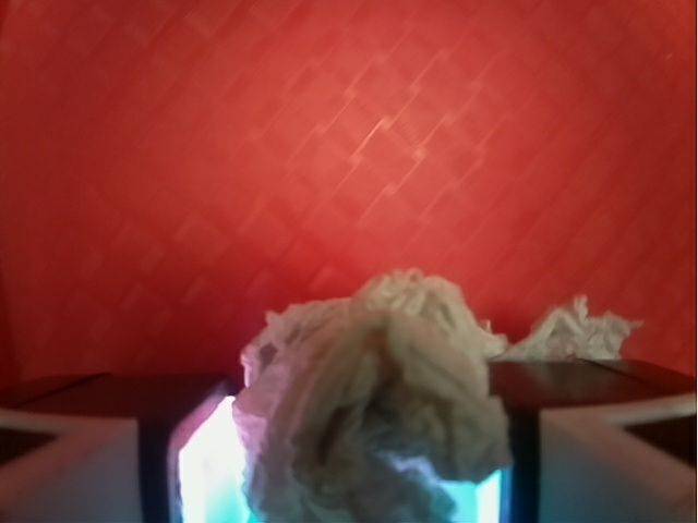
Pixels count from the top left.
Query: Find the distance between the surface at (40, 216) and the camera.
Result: 6.2 centimetres
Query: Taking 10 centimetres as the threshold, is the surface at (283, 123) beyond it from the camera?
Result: no
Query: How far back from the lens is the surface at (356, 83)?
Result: 6.4 centimetres
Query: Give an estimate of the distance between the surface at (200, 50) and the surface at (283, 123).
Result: 1.9 centimetres
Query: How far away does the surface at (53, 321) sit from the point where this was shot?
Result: 6.3 centimetres
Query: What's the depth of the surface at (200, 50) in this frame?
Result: 6.1 centimetres
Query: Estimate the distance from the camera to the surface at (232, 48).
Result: 6.2 centimetres
